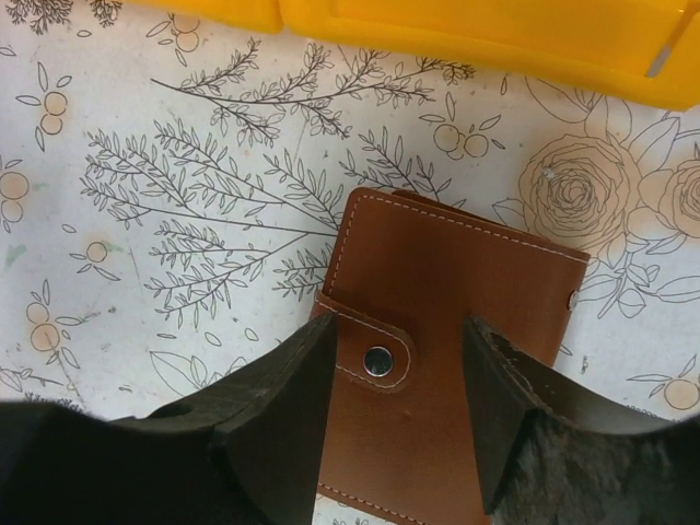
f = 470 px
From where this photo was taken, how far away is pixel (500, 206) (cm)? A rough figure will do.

16 cm

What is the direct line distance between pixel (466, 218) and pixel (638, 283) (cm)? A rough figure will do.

6 cm

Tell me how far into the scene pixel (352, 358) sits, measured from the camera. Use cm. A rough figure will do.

15 cm

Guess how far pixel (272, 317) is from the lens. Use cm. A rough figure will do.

18 cm

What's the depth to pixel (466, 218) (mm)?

145 mm

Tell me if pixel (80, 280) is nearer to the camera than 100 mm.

no

